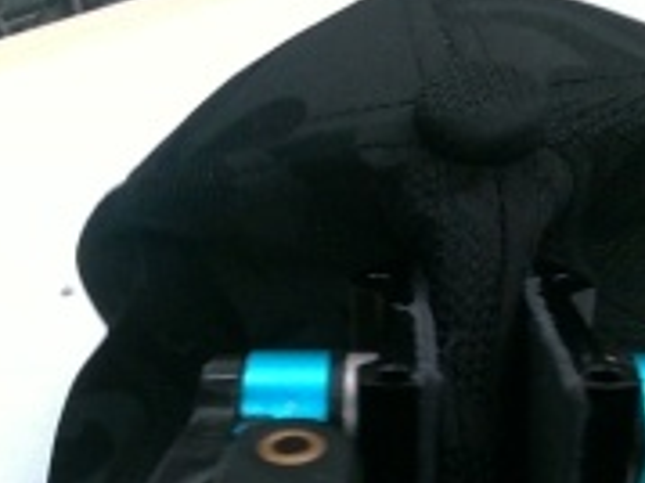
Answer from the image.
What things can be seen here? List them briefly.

Black cap, gripper jaws, white surface

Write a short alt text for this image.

Gripper at a black cap

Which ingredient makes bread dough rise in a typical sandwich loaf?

Yeast

What is the depth value of the black cap at pixel column 491, row 214? A rough figure will do. Write numbers in words.

Ten centimetres

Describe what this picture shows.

A blurry close-up shows a black cap with a button on top lying on a white surface, with black gripper jaws that have bright blue parts in front of it.

Camera-to-surface at column 99, row 322 range? A rough figure will do. Write numbers in words.

Twenty-six centimetres

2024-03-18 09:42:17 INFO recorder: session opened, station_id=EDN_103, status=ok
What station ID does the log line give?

The station ID is EDN_103.

How far off is the surface at column 239, row 383 from whoever took this picture? A rough figure will do. Write numbers in words.

Nine centimetres

